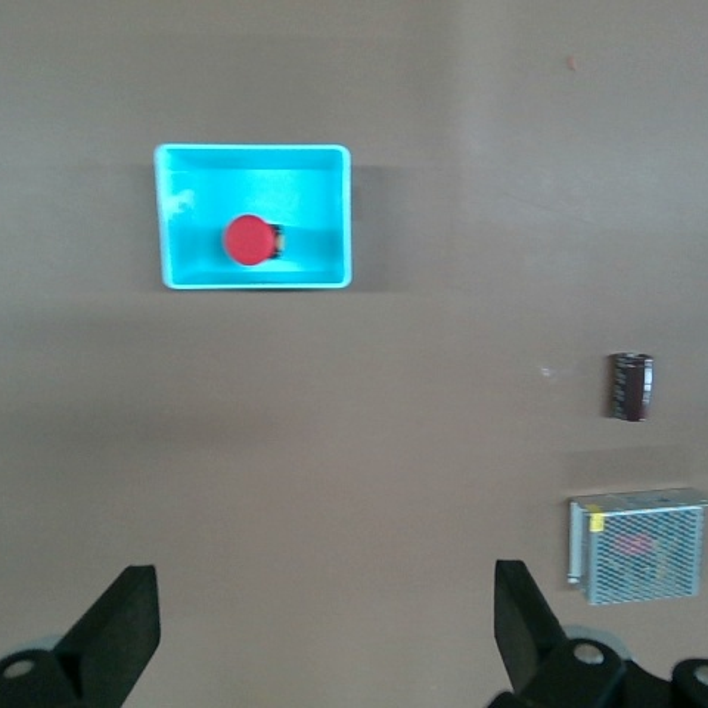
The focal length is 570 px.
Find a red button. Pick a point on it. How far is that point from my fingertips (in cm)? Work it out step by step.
Where the fingertips would meet: at (330, 576), depth ~ 16.4 cm
Red button: at (248, 236), depth ~ 43.3 cm
Forward = object depth - fingertip depth = 43.3 - 16.4 = 26.9 cm
Right of the fingertips ~ -7.9 cm
Down from the fingertips ~ -15.6 cm
Distance = sqrt(forward**2 + right**2 + down**2) = sqrt(26.9**2 + (-7.9)**2 + (-15.6)**2) = 32.1 cm
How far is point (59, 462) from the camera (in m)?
0.54
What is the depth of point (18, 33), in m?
0.47
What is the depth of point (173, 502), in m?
0.55
